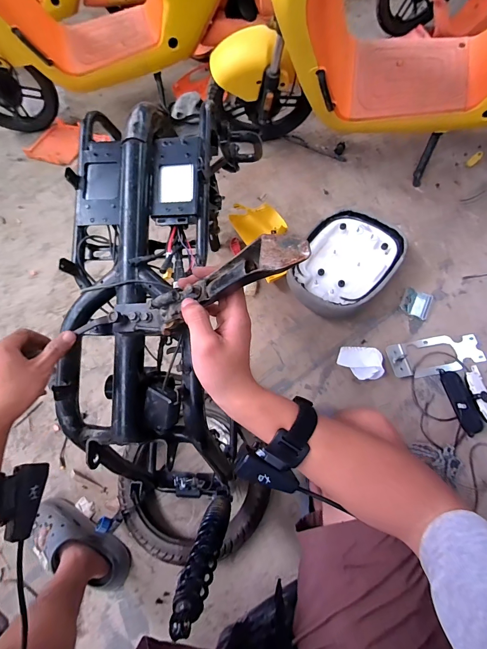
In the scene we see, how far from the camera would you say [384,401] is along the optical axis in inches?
32.73

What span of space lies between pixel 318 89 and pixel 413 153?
1.786ft

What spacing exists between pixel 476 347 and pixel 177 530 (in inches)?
36.63

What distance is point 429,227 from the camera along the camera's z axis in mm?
1066

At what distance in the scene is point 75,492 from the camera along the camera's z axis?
804 millimetres

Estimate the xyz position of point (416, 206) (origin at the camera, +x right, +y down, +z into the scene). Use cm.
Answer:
(61.0, -41.4, 109.9)

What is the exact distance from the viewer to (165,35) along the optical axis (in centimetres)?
121.2

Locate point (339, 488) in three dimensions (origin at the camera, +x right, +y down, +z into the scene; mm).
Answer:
(97, 166, 316)

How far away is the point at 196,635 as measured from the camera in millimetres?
652

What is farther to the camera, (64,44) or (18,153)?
(18,153)

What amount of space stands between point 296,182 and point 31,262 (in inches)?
39.55

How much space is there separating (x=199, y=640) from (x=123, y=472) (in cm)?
38.9

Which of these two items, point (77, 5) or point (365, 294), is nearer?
point (365, 294)

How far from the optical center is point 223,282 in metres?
0.292

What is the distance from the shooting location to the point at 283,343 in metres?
0.925

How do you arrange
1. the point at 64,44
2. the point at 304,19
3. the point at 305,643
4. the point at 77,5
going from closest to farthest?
the point at 305,643 < the point at 304,19 < the point at 64,44 < the point at 77,5

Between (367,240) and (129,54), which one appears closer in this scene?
(367,240)

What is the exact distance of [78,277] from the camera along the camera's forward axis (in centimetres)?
48.1

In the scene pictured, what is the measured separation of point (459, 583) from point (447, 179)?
1.289 metres

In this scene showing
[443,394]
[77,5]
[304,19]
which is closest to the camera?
[304,19]

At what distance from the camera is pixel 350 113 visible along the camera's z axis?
965 millimetres

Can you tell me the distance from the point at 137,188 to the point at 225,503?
59.0 cm

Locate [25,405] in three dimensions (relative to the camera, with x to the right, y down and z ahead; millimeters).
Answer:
(-234, 87, 336)
